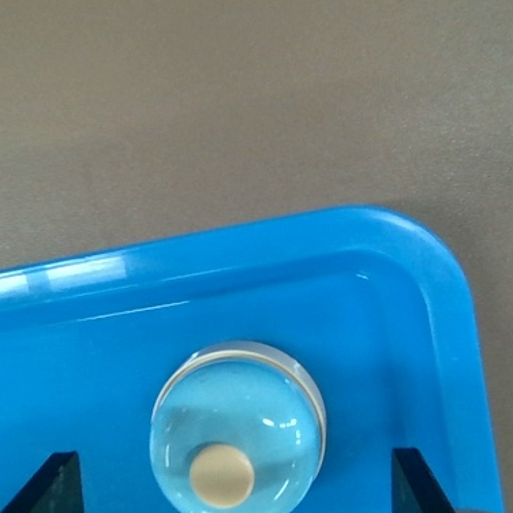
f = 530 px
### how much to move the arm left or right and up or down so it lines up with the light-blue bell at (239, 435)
right: 0.1 centimeters / up: 0.7 centimeters

